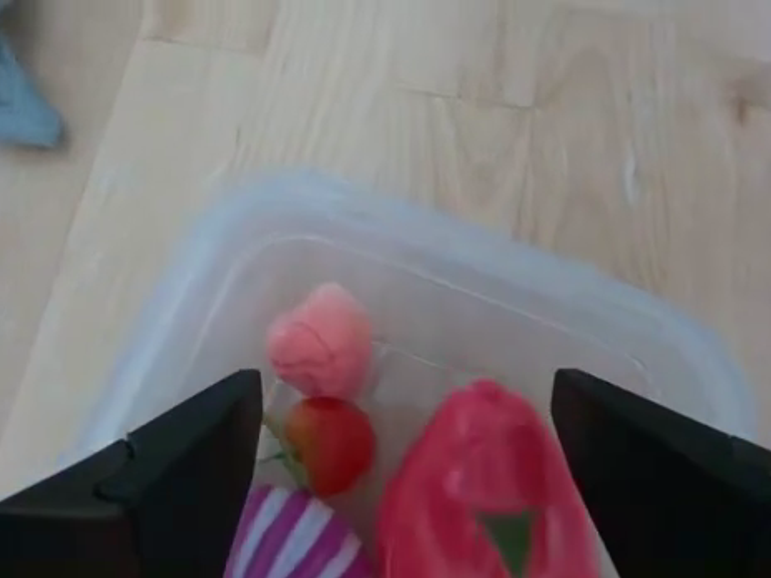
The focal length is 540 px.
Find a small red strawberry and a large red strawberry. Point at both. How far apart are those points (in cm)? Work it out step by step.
Small red strawberry: at (331, 440), depth ≈ 13.3 cm
Large red strawberry: at (482, 497), depth ≈ 12.0 cm
Gap across the image ≈ 3.6 cm
Depth gap = 13.3 - 12.0 = 1.3 cm
Distance = sqrt(gap across the image^2 + depth gap^2) = sqrt(3.6^2 + 1.3^2) = 3.8 cm
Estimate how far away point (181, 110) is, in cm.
17.8
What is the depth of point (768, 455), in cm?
6.9
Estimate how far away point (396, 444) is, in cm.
15.1
